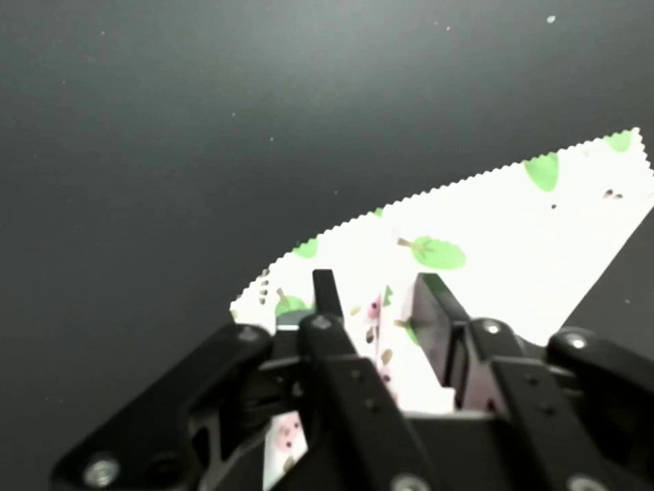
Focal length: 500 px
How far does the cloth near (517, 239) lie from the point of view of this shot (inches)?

roughly 7.4in

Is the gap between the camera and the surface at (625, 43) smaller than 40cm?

yes

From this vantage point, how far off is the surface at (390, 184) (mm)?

roughly 191mm

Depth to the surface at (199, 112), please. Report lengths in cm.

roughly 19.1cm

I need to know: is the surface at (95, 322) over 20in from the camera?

no

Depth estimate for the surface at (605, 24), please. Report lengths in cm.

roughly 18.9cm

